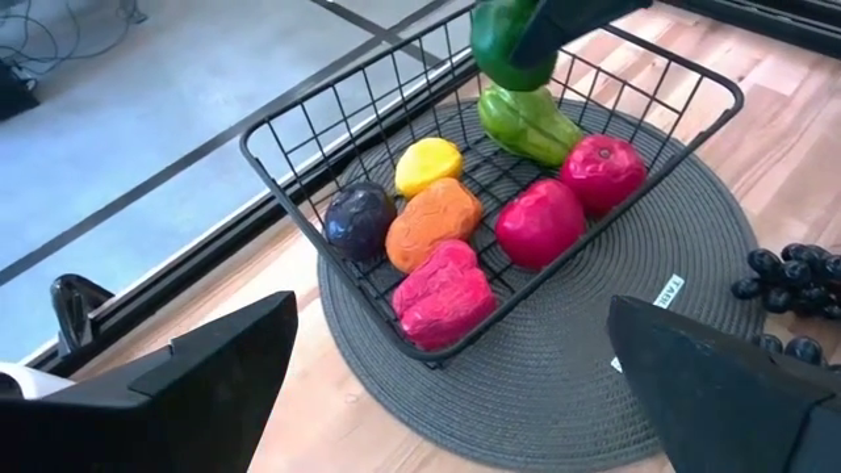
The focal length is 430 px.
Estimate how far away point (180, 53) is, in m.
2.139
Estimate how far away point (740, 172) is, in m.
0.389
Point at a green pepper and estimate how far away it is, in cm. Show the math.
Position in the image: (527, 125)
Edge pixels: (503, 148), (550, 95)
Size in the image = √((550 - 503)² + (148 - 95)²) = 71 px
Actual size ≈ 6.1 cm
Distance from the camera = focal length × actual size / size in the image = 430 × 6.1 / 71 = 36.9 cm
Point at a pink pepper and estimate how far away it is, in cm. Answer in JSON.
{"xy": [444, 292], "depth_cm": 29.2}
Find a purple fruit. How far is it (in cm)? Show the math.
Position in the image: (358, 216)
Edge pixels: (346, 257), (370, 182)
Size in the image = √((370 - 346)² + (257 - 182)²) = 79 px
Actual size ≈ 6.4 cm
Distance from the camera = focal length × actual size / size in the image = 430 × 6.4 / 79 = 34.8 cm
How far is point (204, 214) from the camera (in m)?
1.530
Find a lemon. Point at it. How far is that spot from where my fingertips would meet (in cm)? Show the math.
Where the fingertips would meet: at (462, 314), depth ≈ 11.0 cm
Lemon: at (430, 166), depth ≈ 37.1 cm
Forward = object depth - fingertip depth = 37.1 - 11.0 = 26.1 cm
Right of the fingertips ≈ -0.4 cm
Down from the fingertips ≈ -8.3 cm
Distance = √(forward² + right² + down²) = √(26.1² + (-0.4)² + (-8.3)²) = 27.4 cm
